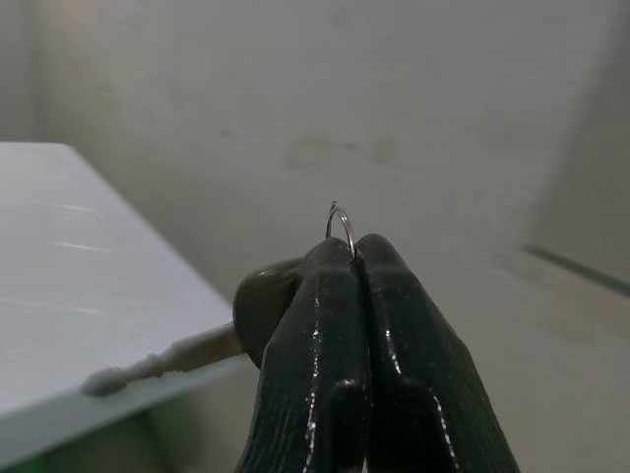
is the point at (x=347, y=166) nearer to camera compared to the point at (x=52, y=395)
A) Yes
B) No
B

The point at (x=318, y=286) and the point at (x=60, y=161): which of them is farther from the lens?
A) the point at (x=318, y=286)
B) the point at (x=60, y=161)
B

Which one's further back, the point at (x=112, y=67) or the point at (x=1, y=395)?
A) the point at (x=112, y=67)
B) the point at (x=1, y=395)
A

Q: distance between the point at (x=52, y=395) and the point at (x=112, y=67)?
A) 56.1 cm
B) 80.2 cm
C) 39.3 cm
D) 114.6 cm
B

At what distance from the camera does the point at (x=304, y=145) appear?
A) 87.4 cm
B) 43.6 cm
B

